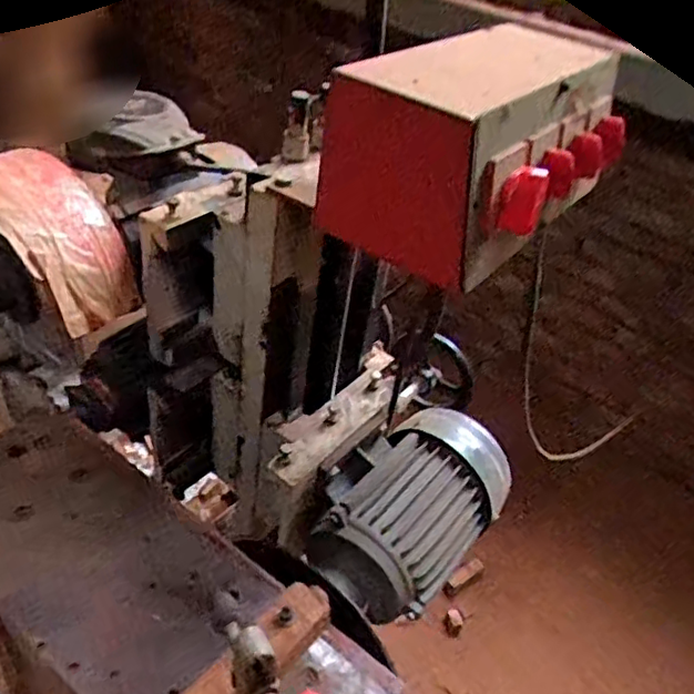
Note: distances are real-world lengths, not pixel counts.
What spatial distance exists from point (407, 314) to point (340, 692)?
0.579 m

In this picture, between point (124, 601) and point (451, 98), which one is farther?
point (124, 601)

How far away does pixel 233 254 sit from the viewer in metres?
0.687

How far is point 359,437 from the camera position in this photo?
81.9 cm

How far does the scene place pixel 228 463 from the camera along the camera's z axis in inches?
34.41

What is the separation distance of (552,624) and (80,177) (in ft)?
4.586

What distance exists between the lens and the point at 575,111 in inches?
23.40

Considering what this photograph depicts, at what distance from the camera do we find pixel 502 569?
1.562 meters

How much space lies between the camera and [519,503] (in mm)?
1517

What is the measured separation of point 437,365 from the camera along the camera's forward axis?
102.3cm

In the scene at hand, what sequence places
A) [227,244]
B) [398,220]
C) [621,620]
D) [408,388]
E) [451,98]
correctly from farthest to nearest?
[621,620] → [408,388] → [227,244] → [398,220] → [451,98]

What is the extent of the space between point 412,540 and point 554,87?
1.563ft

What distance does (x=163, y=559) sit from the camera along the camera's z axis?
619 mm

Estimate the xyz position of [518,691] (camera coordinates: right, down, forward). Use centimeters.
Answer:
(36.8, 74.0, 142.3)

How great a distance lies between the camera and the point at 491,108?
0.468 meters

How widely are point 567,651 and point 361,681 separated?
1.138 m

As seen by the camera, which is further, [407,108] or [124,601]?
[124,601]

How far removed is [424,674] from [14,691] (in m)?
1.079

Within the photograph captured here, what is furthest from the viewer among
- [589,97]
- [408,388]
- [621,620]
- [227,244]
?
[621,620]

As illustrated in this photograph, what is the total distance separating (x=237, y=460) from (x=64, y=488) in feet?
0.794

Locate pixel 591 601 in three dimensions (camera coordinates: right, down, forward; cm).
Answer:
(55.3, 57.6, 149.7)

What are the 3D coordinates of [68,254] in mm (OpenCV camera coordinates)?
(-254, -84, 603)

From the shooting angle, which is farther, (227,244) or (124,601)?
(227,244)
